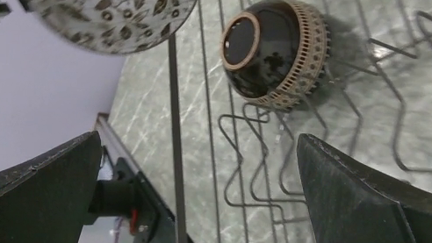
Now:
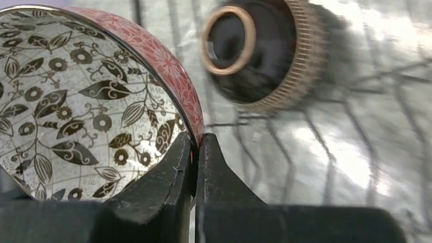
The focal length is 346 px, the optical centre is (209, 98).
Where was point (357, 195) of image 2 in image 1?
hidden
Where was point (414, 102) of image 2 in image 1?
[412, 86]
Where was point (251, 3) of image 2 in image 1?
[263, 10]
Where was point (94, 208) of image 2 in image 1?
on the gripper
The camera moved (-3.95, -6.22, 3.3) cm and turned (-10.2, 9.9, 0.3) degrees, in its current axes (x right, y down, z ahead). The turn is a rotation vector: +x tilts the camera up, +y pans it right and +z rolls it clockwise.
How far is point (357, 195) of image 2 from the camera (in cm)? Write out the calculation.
Same point in image 1: hidden, so can't triangulate
Depth by eye ≈ 27.6 cm
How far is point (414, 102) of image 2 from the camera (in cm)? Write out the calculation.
Same point in image 1: (412, 86)
Lens distortion: small
Without the rotation = (412, 86) rotated by (10.2, -9.9, -0.3) degrees = (341, 26)
Shift in y = 26 - 102 = -76 px
Pixels from centre = 26 - 98 = -72 px
Depth = (focal length · move down - pixels from centre · move ahead) / shift = (346 · (-6.22) - (-72) · 3.3) / (-76) = (-2152.12 - (-237.6)) / (-76) = -1914.52 / (-76) = 25.2 cm
